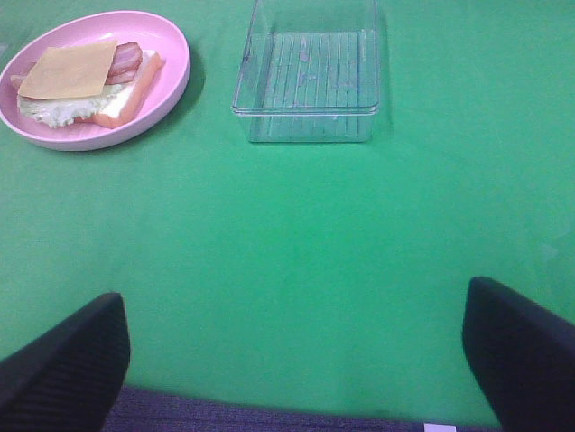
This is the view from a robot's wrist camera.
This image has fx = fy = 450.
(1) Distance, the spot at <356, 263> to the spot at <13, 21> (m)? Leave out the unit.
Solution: 0.559
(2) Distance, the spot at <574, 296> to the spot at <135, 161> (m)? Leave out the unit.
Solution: 0.382
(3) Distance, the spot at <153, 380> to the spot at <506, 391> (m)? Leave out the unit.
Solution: 0.279
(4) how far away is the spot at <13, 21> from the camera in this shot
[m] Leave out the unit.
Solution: 0.590
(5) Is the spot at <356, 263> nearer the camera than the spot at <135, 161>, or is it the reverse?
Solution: spot at <356, 263>
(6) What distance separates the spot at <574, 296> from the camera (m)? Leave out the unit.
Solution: 0.325
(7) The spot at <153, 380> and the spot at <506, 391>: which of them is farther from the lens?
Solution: spot at <153, 380>
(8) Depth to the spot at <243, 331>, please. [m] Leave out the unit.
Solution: 0.337
